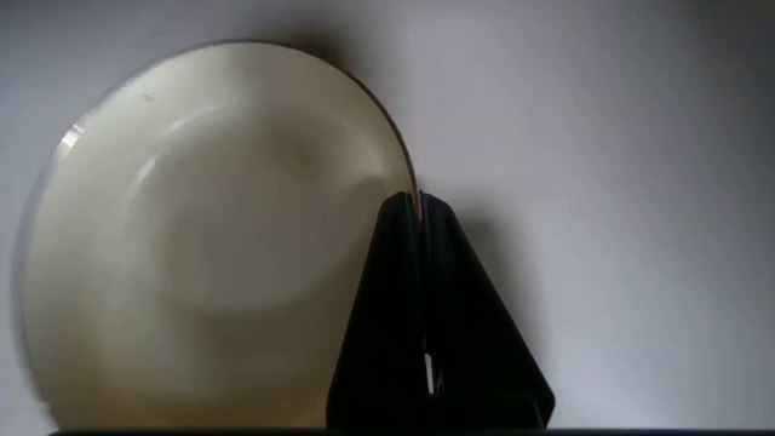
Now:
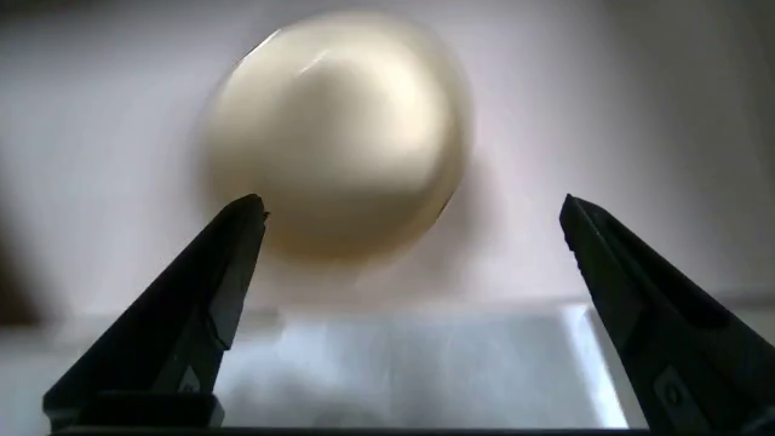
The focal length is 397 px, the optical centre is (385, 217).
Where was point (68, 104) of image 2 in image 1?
out of view
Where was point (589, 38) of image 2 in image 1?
[625, 47]
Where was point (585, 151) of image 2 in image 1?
[630, 225]
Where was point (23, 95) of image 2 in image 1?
out of view
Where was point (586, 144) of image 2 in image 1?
[631, 214]
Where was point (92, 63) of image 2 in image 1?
out of view
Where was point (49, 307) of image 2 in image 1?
out of view
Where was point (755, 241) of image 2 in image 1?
out of view
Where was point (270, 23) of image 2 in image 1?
[160, 40]
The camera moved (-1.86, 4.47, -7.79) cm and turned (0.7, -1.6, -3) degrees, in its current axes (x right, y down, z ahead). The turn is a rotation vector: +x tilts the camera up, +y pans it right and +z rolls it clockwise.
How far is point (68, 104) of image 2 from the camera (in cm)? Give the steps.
Match in image 1: out of view, so can't triangulate
Depth ≈ 27.7 cm
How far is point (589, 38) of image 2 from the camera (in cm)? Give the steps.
Match in image 1: (625, 47)
Lens distortion: small
Without the rotation = (625, 47) rotated by (-0.7, 1.6, 3) degrees = (648, 63)
Shift in x = 648 - 589 = 59 px
Pixels from centre = 648 - 385 = 263 px
Depth = (focal length * move right - pixels from centre * move ahead) / shift = (397 * (-1.86) - 263 * (-7.79)) / 59 = (-738.42 - (-2048.77)) / 59 = 1310.35 / 59 = 22.2 cm
